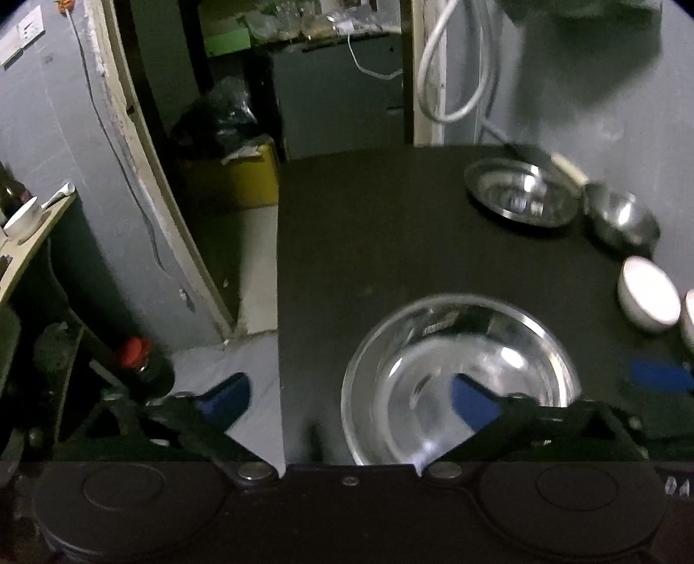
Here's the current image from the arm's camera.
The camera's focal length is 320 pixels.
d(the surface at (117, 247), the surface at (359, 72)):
92.6 cm
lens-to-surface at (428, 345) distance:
23.2 cm
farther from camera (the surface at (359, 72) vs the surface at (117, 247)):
The surface at (359, 72)
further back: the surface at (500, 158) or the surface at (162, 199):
The surface at (162, 199)
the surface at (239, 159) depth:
144.5 cm
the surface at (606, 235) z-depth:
28.4 cm
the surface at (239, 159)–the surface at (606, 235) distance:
156.4 cm
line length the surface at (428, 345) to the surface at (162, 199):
78.8 cm
